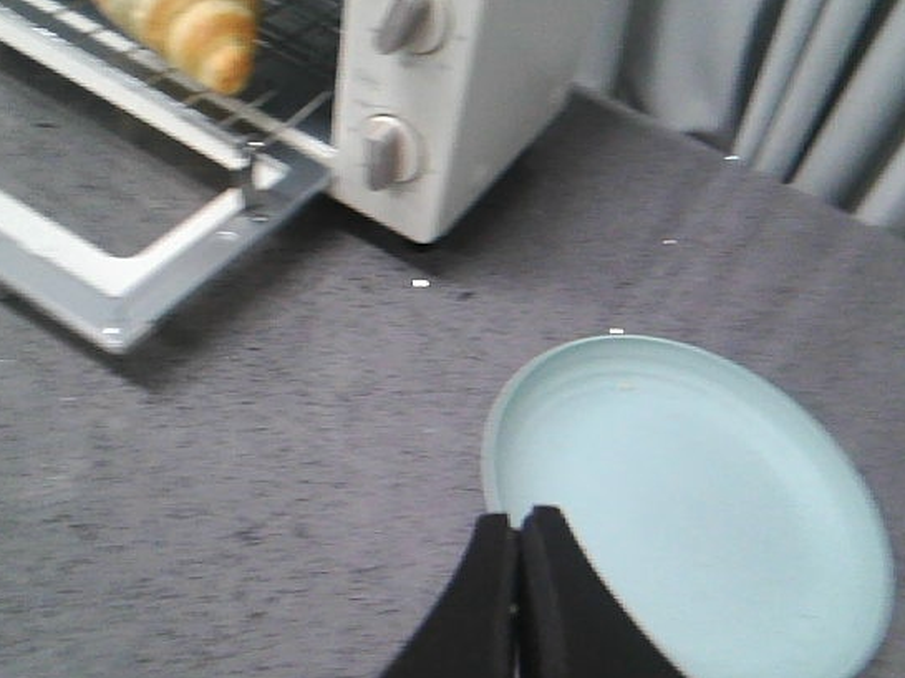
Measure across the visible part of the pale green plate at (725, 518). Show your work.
Actual size ~ 20.4 cm
Opposite edges: (533, 362), (873, 652)
Size in pixels = sqrt((873 - 533)**2 + (652 - 362)**2) = 447 px
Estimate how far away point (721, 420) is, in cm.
45.4
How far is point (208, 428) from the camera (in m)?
0.371
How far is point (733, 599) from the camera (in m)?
0.382
